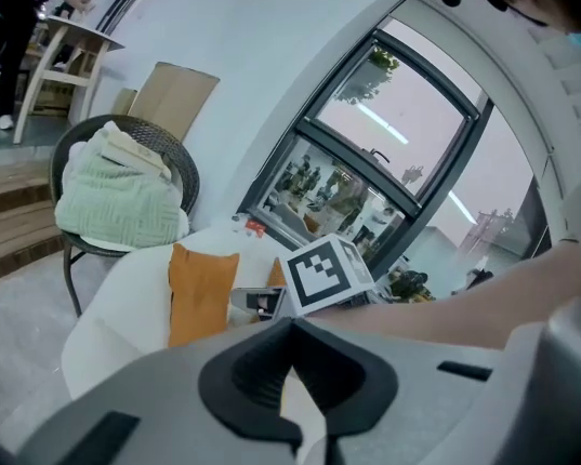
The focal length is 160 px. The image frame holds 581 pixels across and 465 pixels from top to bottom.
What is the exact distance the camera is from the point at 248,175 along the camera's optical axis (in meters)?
0.810

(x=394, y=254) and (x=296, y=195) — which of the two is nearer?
(x=394, y=254)

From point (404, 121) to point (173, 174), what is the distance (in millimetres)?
1278

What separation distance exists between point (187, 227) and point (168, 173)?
32.3cm

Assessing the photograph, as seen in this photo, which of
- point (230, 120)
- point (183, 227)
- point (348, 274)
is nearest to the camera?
point (348, 274)

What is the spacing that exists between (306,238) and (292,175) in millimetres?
437

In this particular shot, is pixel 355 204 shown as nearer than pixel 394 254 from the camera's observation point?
No

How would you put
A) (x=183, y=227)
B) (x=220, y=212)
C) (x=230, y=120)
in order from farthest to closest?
(x=220, y=212) → (x=230, y=120) → (x=183, y=227)

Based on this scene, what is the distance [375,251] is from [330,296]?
0.996 meters

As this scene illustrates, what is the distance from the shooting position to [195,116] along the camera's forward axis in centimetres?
63.6

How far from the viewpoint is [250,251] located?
57.9 centimetres

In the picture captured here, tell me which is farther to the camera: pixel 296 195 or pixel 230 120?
pixel 296 195

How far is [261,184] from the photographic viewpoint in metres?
1.008

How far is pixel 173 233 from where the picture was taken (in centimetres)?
42.8

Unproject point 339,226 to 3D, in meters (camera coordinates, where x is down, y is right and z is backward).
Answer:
(-0.042, 0.327, -1.069)

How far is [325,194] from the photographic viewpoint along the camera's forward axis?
1034mm

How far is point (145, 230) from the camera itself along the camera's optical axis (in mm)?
354

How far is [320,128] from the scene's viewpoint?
813 millimetres

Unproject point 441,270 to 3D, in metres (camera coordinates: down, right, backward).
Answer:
(0.280, 1.148, -0.949)

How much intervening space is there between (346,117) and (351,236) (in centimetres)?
74.5

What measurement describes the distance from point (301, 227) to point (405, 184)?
0.719m

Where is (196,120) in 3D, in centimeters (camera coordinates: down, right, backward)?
(-55.0, -45.6, -64.8)

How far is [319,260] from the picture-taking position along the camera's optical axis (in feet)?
0.527
